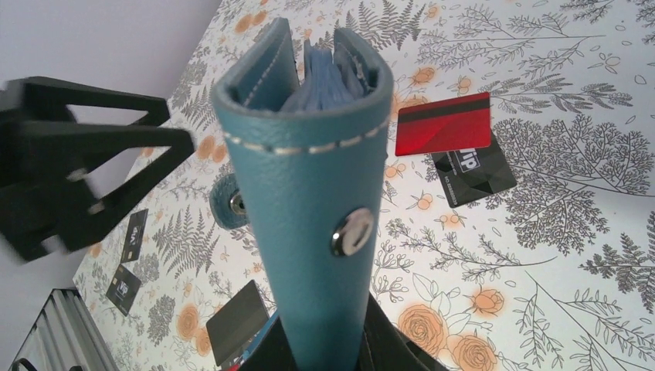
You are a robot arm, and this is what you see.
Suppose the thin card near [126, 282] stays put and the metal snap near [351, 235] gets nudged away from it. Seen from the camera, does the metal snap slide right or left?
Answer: right
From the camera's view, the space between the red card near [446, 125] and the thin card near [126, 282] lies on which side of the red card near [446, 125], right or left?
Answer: left
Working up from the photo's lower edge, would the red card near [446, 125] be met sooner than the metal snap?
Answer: no
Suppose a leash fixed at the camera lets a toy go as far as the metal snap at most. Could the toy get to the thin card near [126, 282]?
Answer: no
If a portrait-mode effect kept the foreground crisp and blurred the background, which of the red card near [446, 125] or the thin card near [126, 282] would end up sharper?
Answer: the red card
